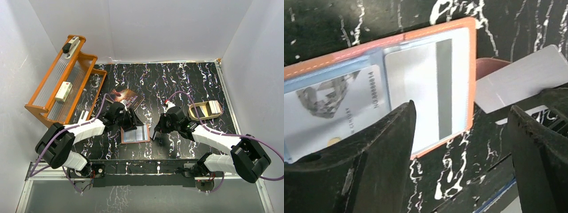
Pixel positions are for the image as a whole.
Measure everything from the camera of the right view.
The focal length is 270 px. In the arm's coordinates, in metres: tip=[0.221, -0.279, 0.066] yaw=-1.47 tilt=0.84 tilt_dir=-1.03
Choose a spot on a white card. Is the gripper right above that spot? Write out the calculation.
White card: at (526, 80)
Where the gripper would land: (415, 80)
Error right in the image ≈ 0.073 m
Error up in the image ≈ -0.015 m
Image right, in the arm's axes = (cos(yaw), sin(yaw)) = (cos(-1.47), sin(-1.47)) = (0.101, -0.995)
Image up, in the arm's axes = (-sin(yaw), cos(yaw)) = (0.995, 0.101)
Move = error right × image right + error up × image up = 0.073 × (0.101, -0.995) + (-0.015) × (0.995, 0.101) = (-0.008, -0.074) m
Goal = tip + move = (0.221, -0.279) + (-0.008, -0.074) = (0.213, -0.353) m
Length of the move = √((-0.008)² + (-0.074)²) = 0.074 m
Lined up (within 0.02 m)? 0.074 ≥ 0.02, so no
